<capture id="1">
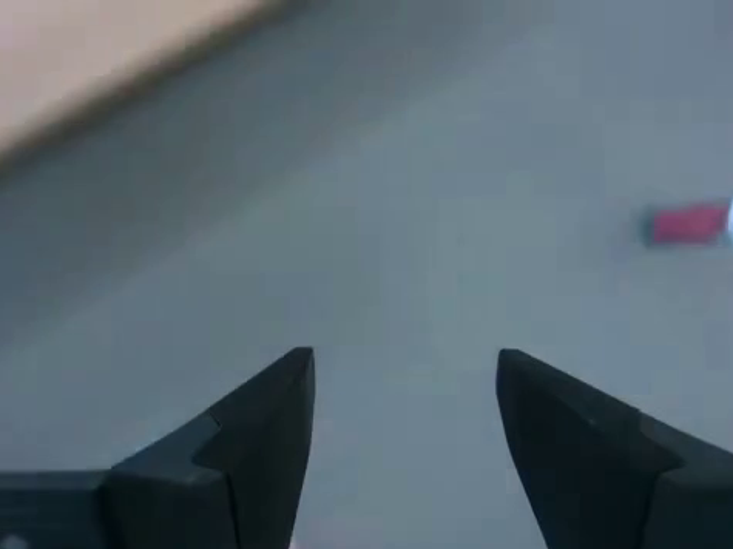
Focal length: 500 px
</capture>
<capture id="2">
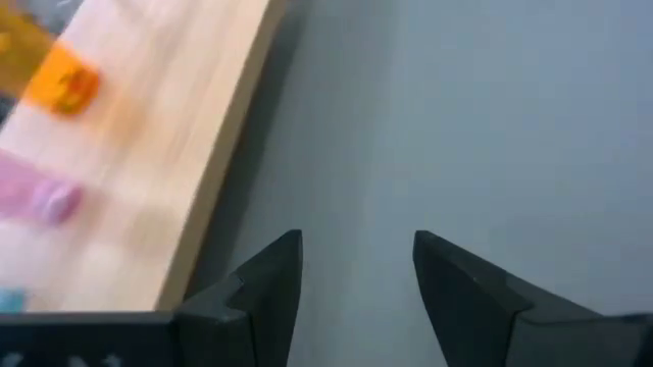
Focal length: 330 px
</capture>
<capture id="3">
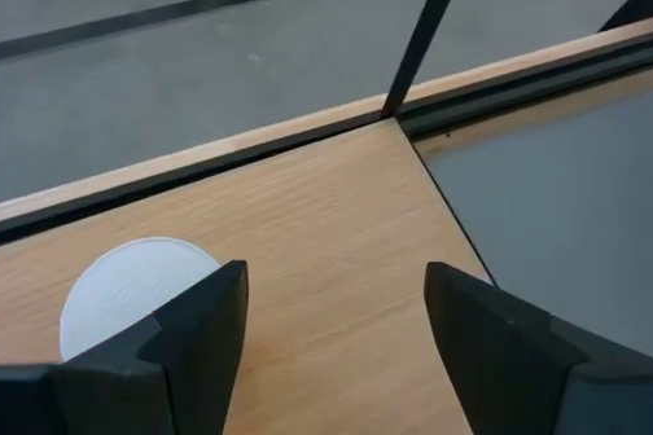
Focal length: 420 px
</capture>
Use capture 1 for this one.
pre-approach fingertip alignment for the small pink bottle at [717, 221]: Right 16 centimeters / up 0 centimeters.
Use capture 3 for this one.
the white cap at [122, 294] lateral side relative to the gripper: Left.
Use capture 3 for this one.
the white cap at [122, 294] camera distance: 12 centimeters.
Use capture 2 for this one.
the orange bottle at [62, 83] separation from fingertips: 20 centimeters.
